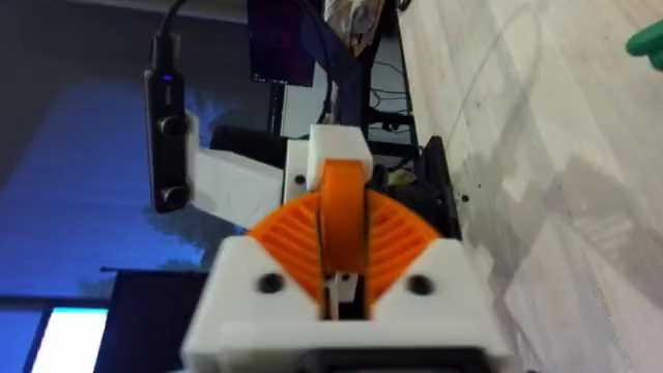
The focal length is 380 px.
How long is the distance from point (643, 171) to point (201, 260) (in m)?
2.246

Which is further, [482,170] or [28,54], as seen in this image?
[28,54]

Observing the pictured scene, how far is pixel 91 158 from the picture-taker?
2313mm

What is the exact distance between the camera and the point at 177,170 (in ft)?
1.038

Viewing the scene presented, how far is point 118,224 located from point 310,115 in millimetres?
1378

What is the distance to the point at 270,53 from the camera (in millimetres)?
2011

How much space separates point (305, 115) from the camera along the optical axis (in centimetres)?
266.3

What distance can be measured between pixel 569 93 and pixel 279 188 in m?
0.223

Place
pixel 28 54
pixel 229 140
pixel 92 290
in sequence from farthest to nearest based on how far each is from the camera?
1. pixel 28 54
2. pixel 92 290
3. pixel 229 140

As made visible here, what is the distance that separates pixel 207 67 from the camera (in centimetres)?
283.3

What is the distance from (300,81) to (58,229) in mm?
1591

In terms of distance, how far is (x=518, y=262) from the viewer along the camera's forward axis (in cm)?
31.2

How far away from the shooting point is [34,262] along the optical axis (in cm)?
199.9

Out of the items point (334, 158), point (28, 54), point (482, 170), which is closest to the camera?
point (334, 158)

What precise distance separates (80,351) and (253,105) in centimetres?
177.3

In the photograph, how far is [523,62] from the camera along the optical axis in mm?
328

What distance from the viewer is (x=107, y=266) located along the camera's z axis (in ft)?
6.801

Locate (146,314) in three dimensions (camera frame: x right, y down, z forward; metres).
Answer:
(-0.838, 0.591, 1.673)

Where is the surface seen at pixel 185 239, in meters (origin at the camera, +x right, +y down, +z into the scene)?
(-0.882, 0.347, 2.223)

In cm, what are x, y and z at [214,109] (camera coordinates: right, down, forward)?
(-85.6, -50.5, 267.2)

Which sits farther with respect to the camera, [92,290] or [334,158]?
[92,290]

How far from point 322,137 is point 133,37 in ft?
10.300

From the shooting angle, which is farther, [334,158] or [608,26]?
[608,26]
